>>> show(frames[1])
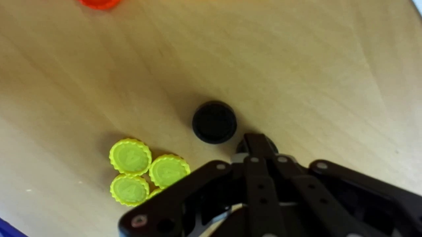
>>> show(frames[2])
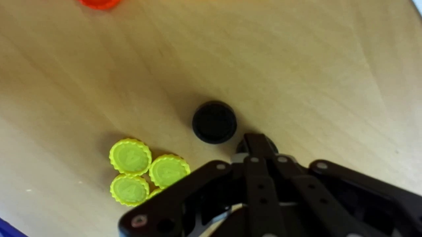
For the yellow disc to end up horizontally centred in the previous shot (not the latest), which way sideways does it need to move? right
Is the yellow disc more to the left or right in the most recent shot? left
